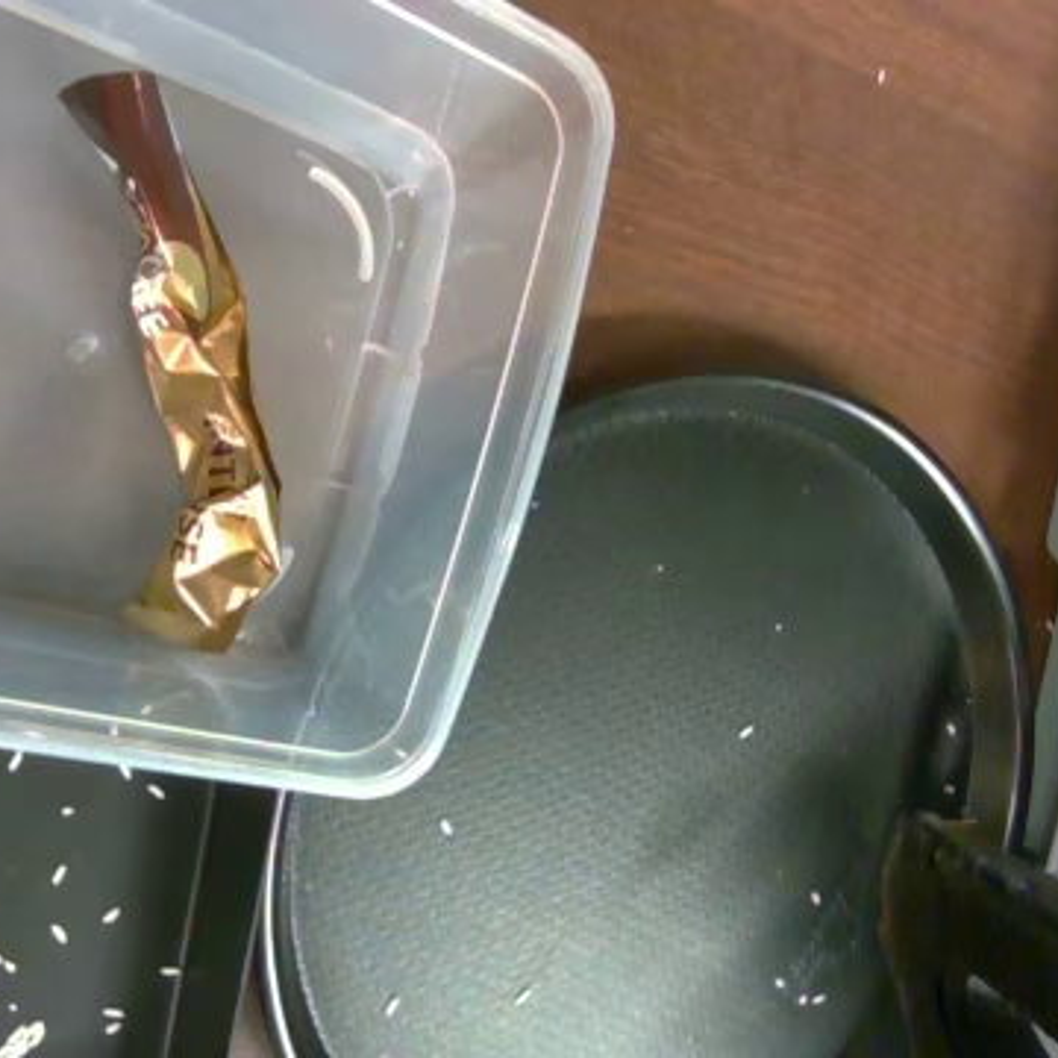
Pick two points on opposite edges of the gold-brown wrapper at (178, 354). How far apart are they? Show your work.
Real span ≈ 15.7 cm
Endpoints: (142, 76), (217, 650)
Apparent span = sqrt((217 - 142)^2 + (650 - 76)^2) = 579 px
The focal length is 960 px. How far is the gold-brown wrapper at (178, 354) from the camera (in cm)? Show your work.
Depth = focal length * real span / apparent span = 960 * 15.7 / 579 = 26.0 cm
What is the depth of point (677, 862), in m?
0.391
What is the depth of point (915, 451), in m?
0.391
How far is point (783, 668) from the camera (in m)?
0.402
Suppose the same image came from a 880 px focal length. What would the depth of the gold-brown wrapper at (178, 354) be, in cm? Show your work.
Depth = focal length * real span / apparent span = 880 * 15.7 / 579 = 23.9 cm
